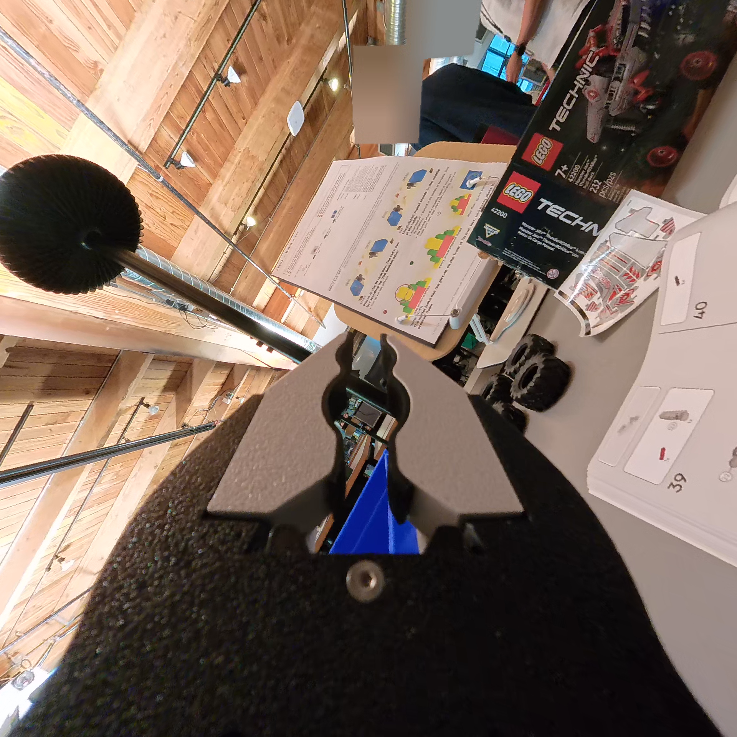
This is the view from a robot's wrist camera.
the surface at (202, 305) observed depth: 0.89 m
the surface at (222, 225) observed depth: 3.27 m
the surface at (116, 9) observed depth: 1.93 m
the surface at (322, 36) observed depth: 3.34 m
